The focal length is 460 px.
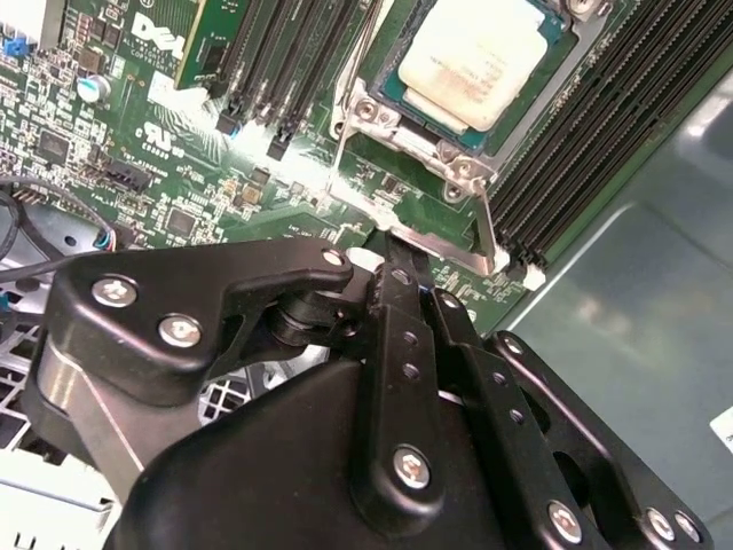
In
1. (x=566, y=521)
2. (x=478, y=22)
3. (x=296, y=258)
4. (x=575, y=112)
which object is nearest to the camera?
(x=566, y=521)

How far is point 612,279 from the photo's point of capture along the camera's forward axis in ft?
0.604

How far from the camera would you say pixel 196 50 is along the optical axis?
14.3 centimetres

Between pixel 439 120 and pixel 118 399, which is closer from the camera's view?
pixel 118 399

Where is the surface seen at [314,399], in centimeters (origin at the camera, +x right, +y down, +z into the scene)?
(-0.8, 2.1, 7.4)

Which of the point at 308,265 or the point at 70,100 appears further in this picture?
the point at 70,100

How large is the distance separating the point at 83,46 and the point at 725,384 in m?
0.243

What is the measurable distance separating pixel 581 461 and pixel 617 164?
0.140 m

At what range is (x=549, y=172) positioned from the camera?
0.625 ft

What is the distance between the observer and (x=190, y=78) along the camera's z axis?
5.90 inches

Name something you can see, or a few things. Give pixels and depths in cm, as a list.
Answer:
- cpu cover [403,139]: 18.2 cm

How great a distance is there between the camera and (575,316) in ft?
0.635

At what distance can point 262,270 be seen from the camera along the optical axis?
9.5 centimetres

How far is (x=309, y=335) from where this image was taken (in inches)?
4.28

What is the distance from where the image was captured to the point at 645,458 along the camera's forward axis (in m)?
0.140

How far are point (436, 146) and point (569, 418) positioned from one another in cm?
11.9

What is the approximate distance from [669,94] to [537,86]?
0.172ft

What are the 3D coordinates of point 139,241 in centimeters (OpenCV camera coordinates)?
(-10.6, -1.5, 21.3)
